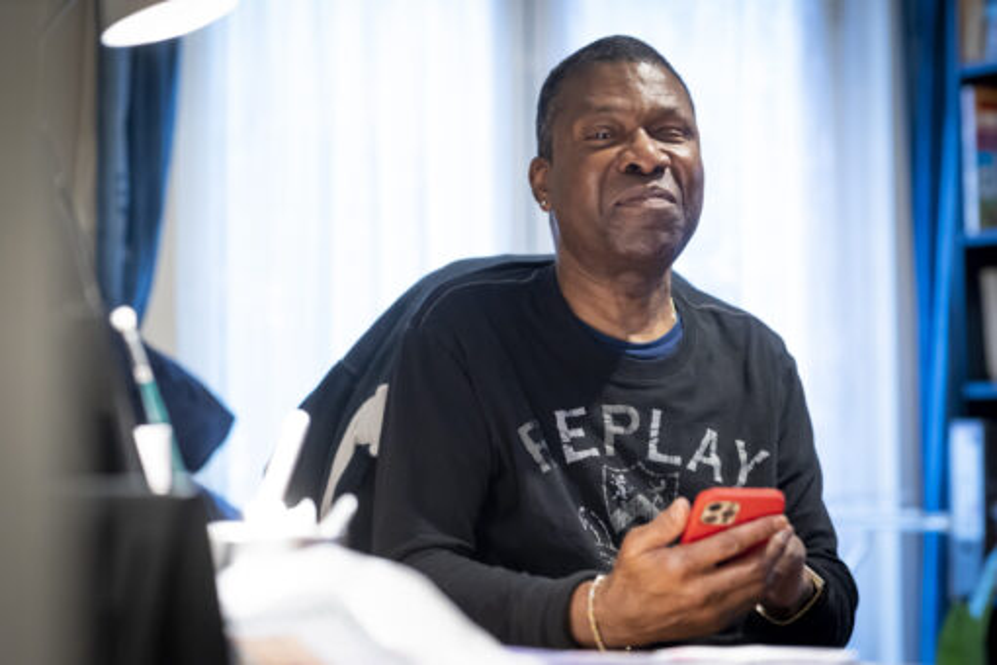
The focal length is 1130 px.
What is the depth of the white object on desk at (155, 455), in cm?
58.3
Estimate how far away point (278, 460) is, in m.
0.905
